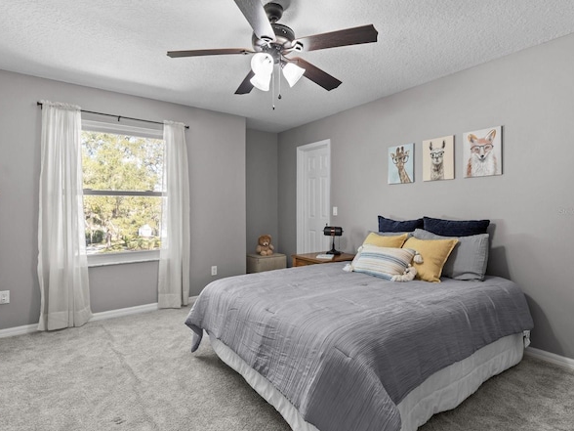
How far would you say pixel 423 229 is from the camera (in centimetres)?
332

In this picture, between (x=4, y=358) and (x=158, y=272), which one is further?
(x=158, y=272)

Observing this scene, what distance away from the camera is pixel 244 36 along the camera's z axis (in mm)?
2537

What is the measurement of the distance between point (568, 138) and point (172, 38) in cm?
312

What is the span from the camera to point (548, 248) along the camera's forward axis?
105 inches

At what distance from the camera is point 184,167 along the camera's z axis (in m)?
4.13

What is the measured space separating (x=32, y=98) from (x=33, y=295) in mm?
1953

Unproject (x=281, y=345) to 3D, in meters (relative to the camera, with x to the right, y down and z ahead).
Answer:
(-0.03, 0.69, 1.79)

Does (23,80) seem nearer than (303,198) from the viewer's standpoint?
Yes

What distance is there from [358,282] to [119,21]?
8.43 feet

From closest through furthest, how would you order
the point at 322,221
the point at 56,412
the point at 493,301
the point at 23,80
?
1. the point at 56,412
2. the point at 493,301
3. the point at 23,80
4. the point at 322,221

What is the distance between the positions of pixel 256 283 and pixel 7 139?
282cm

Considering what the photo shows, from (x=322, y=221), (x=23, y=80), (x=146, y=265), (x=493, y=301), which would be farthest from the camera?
(x=322, y=221)

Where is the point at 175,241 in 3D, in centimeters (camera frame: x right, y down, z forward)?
(-136, 32, 407)

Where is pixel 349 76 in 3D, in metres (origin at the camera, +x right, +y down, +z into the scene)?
(0.63, -1.38, 3.33)

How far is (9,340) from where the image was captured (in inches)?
120

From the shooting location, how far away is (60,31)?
246 cm

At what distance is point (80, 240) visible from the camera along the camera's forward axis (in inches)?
138

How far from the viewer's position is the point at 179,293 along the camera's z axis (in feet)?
13.4

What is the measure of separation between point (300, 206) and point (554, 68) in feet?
11.3

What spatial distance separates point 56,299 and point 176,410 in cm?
216

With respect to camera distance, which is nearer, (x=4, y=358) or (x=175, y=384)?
(x=175, y=384)

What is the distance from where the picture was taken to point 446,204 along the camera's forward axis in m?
3.35
